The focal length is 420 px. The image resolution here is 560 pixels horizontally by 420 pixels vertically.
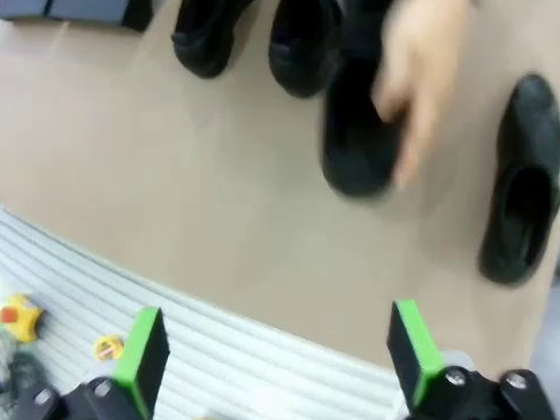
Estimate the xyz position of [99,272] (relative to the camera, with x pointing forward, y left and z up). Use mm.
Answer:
(761, 351, -123)

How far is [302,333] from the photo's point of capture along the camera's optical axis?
1.653ft

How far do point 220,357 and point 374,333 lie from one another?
0.30m

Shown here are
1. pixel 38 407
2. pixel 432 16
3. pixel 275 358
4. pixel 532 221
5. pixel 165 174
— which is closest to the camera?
pixel 38 407

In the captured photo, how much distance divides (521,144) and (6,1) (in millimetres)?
1002

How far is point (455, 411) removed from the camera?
86 mm

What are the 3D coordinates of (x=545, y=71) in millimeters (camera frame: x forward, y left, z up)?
(466, -362, 183)

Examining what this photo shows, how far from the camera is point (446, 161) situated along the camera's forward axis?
489 millimetres

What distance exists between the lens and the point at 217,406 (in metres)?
0.65

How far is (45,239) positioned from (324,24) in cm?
72.3

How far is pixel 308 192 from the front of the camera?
531 mm

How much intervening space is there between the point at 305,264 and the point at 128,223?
10.72 inches

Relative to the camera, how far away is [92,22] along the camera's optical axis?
0.63 m

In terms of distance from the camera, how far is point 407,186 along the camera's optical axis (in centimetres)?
49.8

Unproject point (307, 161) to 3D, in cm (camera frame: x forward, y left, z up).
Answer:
(53.8, -3.6, 6.2)

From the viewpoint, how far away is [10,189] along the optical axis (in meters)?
0.68

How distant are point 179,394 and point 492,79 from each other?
699 millimetres

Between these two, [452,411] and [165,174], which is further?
[165,174]

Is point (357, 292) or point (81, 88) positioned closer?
point (357, 292)

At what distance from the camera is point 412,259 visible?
0.48m

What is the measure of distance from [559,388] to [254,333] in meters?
1.20

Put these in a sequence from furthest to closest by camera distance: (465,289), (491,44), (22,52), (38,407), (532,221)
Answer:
1. (22,52)
2. (491,44)
3. (465,289)
4. (532,221)
5. (38,407)

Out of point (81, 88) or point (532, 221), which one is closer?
point (532, 221)
